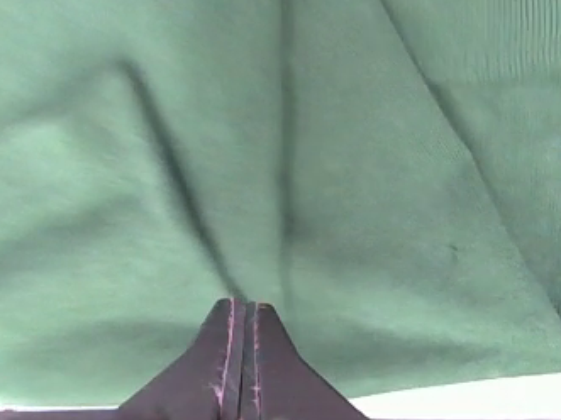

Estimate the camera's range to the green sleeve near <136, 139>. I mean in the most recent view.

approximately 0.189 m

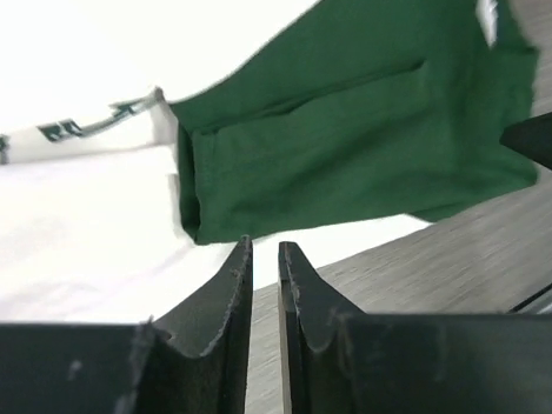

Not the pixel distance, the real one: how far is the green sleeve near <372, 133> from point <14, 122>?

approximately 0.195 m

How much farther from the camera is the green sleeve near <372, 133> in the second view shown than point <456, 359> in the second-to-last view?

0.106 m

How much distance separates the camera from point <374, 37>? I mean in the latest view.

approximately 0.287 m

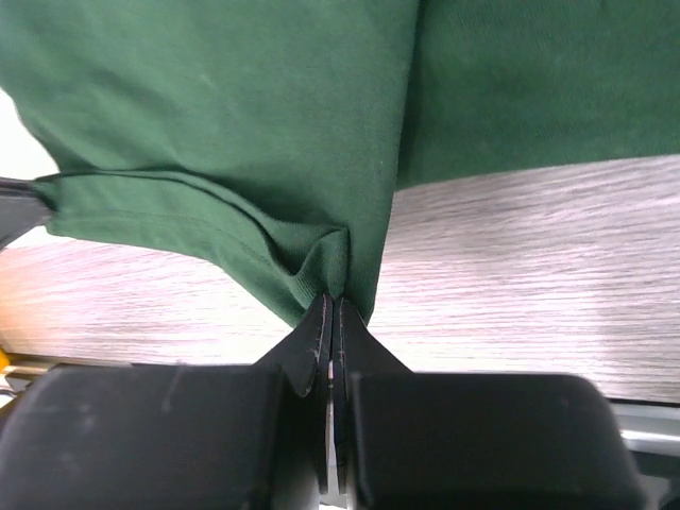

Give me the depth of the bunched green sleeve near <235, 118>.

approximately 0.161 m

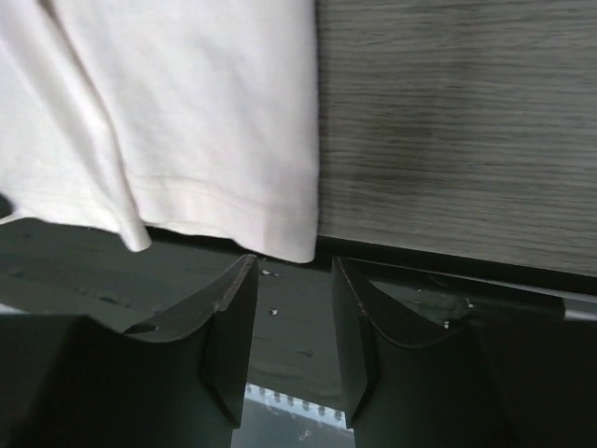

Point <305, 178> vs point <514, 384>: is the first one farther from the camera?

yep

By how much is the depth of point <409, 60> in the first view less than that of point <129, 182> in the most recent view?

0.036 m

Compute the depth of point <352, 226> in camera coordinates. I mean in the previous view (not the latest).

approximately 0.153 m

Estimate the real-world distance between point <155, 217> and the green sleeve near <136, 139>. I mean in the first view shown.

approximately 0.024 m

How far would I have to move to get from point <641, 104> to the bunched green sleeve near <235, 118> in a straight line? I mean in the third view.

approximately 0.131 m

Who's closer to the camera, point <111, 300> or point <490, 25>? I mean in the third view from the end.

point <111, 300>

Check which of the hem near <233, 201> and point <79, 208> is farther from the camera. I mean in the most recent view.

point <79, 208>

